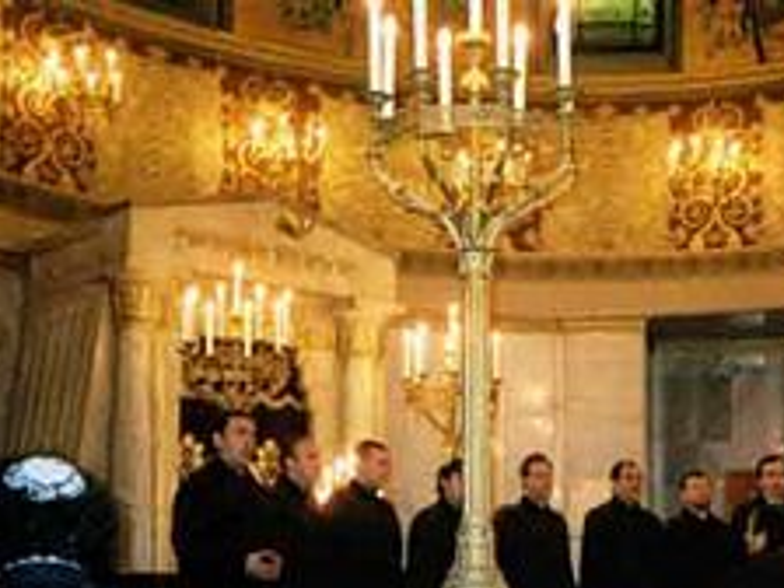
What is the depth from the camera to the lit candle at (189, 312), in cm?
981.2
